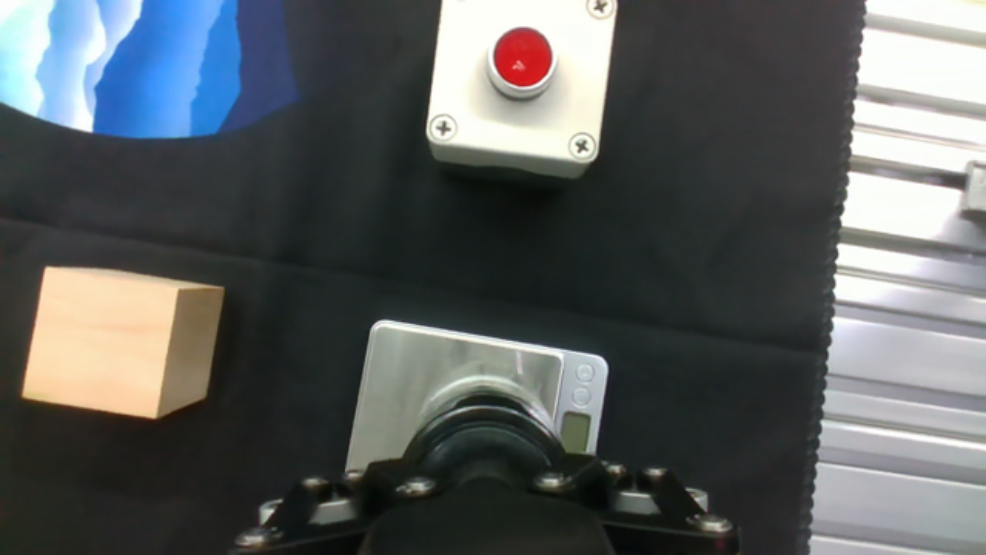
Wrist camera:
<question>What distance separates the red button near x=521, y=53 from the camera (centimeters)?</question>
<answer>around 28 centimeters</answer>
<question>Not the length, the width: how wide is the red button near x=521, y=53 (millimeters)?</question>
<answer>around 24 millimeters</answer>
